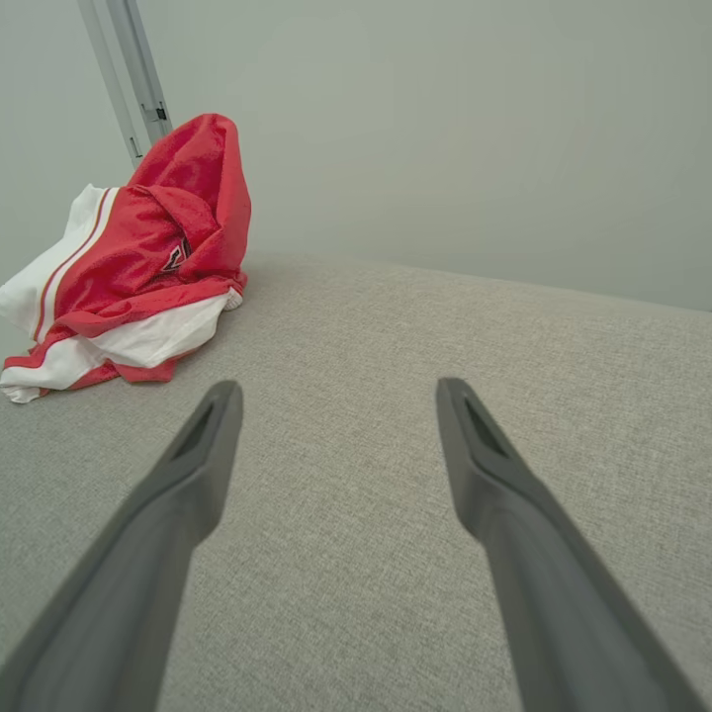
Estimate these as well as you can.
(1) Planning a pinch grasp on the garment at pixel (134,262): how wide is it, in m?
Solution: About 0.268 m.
